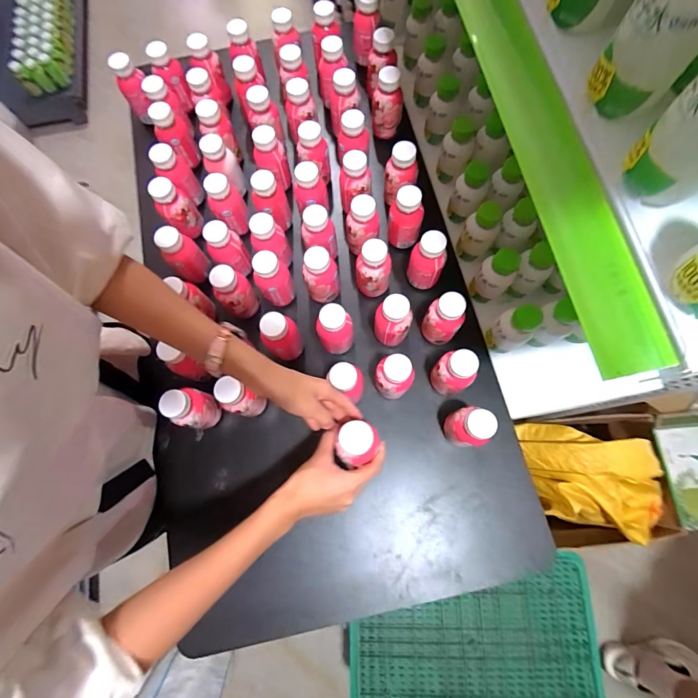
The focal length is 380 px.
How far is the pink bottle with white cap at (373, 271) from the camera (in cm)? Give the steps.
Edges: (378, 238), (368, 297)
Physical size ≈ 10.1 cm
Size in pixels = √((378 - 368)² + (297 - 238)²) = 60 px
Depth = focal length × physical size / size in pixels = 380 × 10.1 / 60 = 64.0 cm
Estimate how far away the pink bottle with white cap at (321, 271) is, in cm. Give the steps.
Edges: (316, 245), (324, 303)
Physical size ≈ 9.8 cm
Size in pixels = √((324 - 316)² + (303 - 245)²) = 59 px
Depth = focal length × physical size / size in pixels = 380 × 9.8 / 59 = 63.1 cm
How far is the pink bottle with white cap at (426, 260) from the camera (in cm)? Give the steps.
Edges: (439, 230), (416, 289)
Physical size ≈ 10.5 cm
Size in pixels = √((439 - 416)² + (289 - 230)²) = 63 px
Depth = focal length × physical size / size in pixels = 380 × 10.5 / 63 = 63.3 cm
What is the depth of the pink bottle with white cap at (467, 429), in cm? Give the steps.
Edges: (442, 427), (498, 427)
Physical size ≈ 8.5 cm
Size in pixels = 498 - 442 = 56 px
Depth = focal length × physical size / size in pixels = 380 × 8.5 / 56 = 57.7 cm
